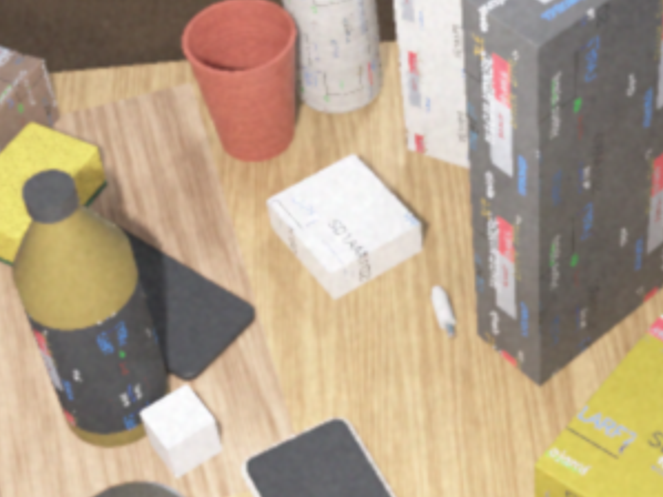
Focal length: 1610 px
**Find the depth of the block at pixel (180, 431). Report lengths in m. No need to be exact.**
0.99 m

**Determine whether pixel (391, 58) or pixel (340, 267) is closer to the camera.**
pixel (340, 267)

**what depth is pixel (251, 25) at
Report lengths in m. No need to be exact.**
1.16 m

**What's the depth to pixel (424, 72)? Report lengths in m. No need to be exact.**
1.11 m

